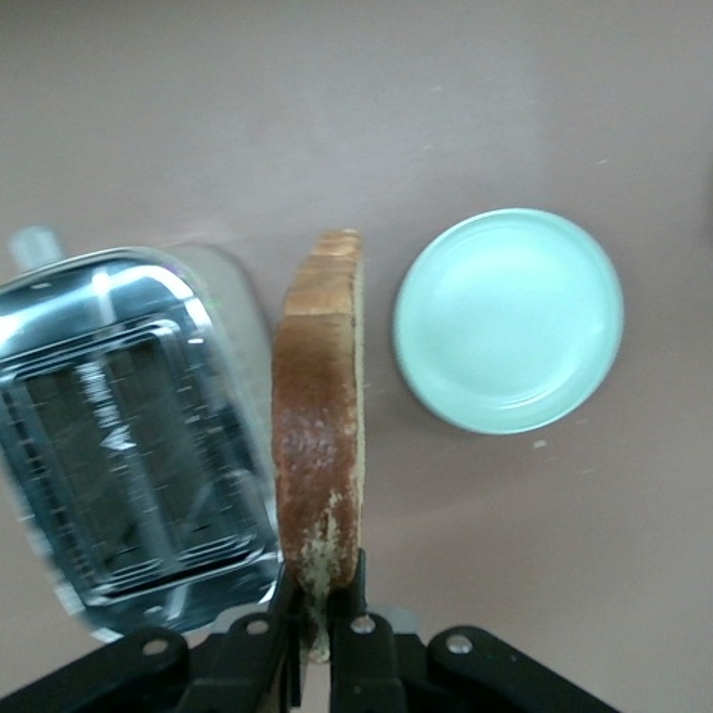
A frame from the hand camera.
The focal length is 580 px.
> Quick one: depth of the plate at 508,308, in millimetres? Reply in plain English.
Relative to the camera, the plate at 508,308 sits at a depth of 519 mm.
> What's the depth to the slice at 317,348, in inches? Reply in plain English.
Relative to the camera, the slice at 317,348 sits at a depth of 4.8 in.
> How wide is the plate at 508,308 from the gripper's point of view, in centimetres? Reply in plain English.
The plate at 508,308 measures 20.3 cm across.
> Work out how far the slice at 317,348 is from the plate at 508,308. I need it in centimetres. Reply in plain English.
Between the slice at 317,348 and the plate at 508,308, the distance is 42.5 cm.
